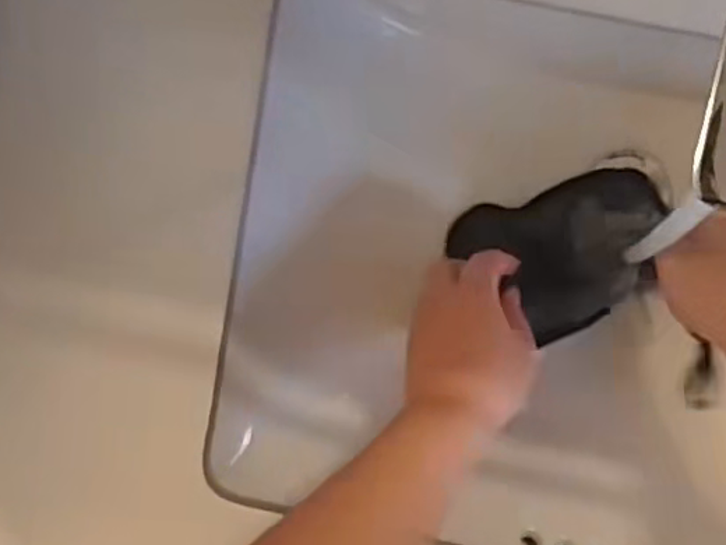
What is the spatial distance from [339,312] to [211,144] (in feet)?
0.439

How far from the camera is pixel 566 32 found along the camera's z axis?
0.560 m

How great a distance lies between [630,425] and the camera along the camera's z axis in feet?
1.809

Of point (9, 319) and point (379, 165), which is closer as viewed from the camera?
point (9, 319)

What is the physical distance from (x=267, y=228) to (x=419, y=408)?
0.480ft

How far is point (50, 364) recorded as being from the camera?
0.505m

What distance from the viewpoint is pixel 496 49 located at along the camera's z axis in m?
0.558

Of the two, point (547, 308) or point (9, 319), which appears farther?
point (547, 308)

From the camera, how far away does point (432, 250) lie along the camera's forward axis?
22.31 inches

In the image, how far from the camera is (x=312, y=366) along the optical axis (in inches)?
20.96

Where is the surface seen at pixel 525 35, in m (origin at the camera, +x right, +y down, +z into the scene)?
(0.111, -0.160, 0.558)

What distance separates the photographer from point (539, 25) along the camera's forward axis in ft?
1.829

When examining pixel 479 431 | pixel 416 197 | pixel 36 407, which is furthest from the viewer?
pixel 416 197

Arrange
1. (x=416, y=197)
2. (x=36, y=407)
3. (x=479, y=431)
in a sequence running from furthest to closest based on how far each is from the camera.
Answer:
(x=416, y=197)
(x=36, y=407)
(x=479, y=431)

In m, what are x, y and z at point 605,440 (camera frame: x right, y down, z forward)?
(0.165, 0.114, 0.549)

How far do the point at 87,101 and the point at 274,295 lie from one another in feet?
0.498

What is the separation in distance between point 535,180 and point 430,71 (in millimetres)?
108

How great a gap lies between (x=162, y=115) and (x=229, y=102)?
3.9 centimetres

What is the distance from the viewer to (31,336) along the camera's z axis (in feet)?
1.642

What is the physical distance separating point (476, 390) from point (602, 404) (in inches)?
5.64

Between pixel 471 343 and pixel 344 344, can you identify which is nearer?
pixel 471 343

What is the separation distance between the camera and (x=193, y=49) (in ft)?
1.537

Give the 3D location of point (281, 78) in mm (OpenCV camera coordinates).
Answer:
(-47, -114, 499)
